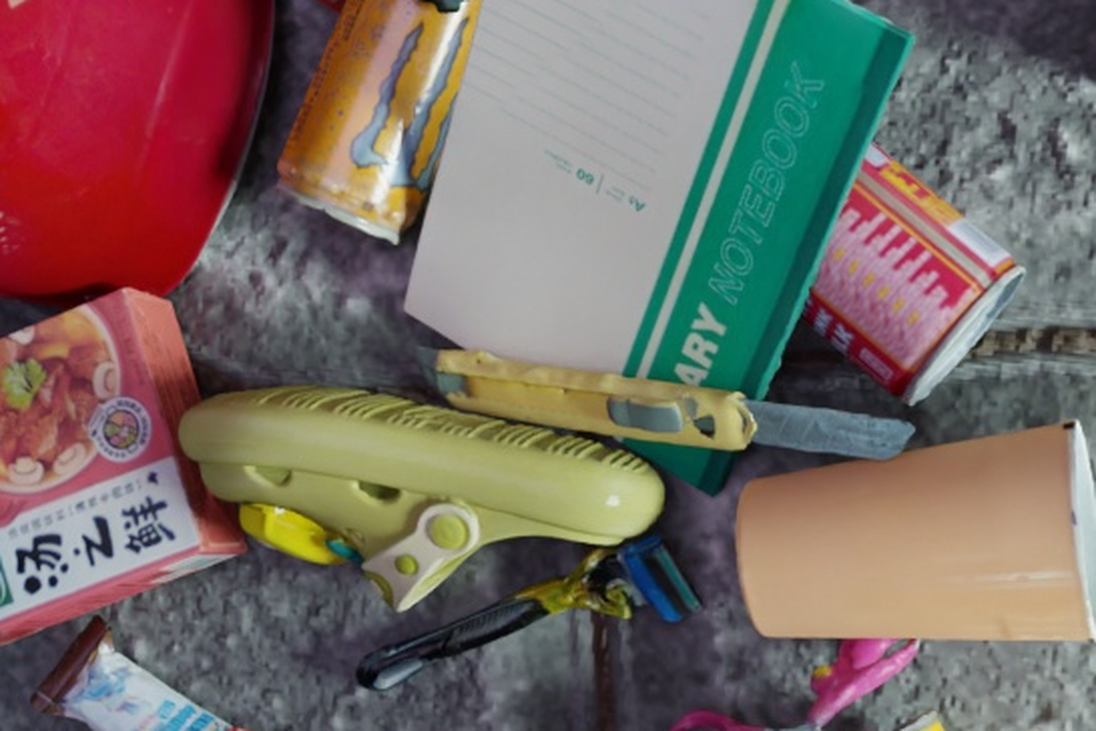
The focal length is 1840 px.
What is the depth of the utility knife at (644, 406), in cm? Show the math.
Edges: (432, 374), (906, 447)
Physical size across the line of sight ~ 18.0 cm
Size in pixels = sqrt((906 - 432)**2 + (447 - 374)**2) = 480 px
Distance = focal length * physical size / size in pixels = 1840 * 18.0 / 480 = 69.0 cm
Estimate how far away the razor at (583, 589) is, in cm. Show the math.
Edges: (354, 680), (682, 571)
Physical size across the line of sight ~ 13.5 cm
Size in pixels = sqrt((682 - 354)**2 + (680 - 571)**2) = 346 px
Distance = focal length * physical size / size in pixels = 1840 * 13.5 / 346 = 71.8 cm
